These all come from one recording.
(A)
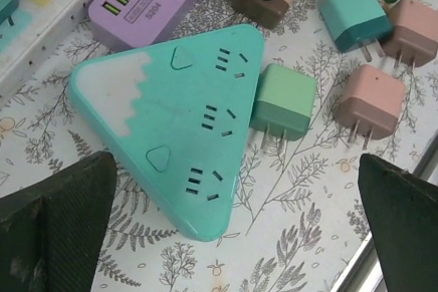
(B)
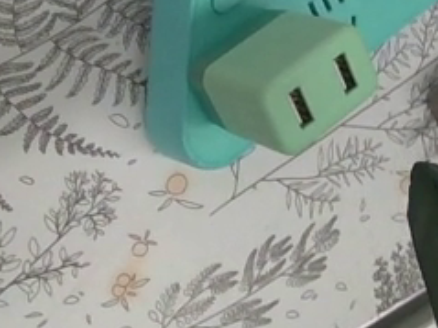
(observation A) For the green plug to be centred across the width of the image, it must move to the left.
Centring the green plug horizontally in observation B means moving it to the left.
